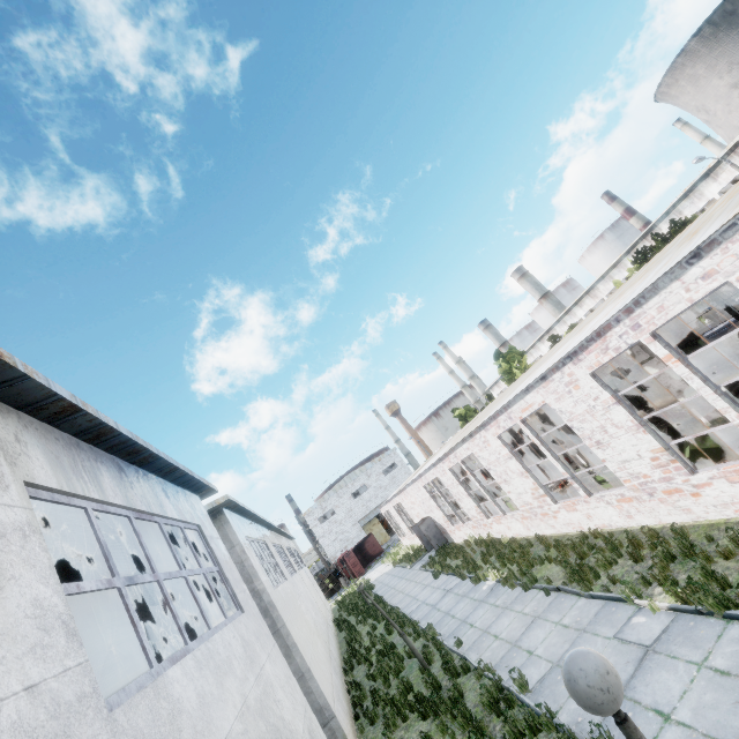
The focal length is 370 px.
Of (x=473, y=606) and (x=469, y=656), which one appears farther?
(x=473, y=606)

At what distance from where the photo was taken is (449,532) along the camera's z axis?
2559 centimetres

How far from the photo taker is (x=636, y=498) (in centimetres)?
1036

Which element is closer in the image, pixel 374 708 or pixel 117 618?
pixel 117 618

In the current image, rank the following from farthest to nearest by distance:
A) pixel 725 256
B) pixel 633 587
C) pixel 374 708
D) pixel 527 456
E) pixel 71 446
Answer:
pixel 527 456 > pixel 374 708 > pixel 633 587 > pixel 725 256 > pixel 71 446

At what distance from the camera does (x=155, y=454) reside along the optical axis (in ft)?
21.6

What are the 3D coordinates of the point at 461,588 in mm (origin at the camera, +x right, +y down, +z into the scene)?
(4142, 9873, 16672)

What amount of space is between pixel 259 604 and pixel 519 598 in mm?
8243

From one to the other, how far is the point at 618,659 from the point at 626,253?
43.4 metres

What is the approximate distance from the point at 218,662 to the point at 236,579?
12.3 ft

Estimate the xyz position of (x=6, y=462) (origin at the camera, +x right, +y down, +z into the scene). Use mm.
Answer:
(-3290, 842, 3348)

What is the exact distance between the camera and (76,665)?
277 cm

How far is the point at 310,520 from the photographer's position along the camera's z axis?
5806 centimetres

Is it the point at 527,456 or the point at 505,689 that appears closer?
the point at 505,689

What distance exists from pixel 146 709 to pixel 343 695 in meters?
13.6

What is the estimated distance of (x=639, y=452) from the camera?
9531 millimetres

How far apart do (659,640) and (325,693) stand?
8.79 m

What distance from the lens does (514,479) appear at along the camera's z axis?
15180 millimetres

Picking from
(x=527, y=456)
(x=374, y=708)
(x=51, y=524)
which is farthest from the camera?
(x=527, y=456)

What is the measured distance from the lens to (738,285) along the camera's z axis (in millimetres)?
6234

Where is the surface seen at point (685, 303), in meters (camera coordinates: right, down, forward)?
(5.98, -1.26, 7.00)

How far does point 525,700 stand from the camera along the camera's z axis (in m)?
7.58

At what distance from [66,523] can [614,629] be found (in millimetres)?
11291
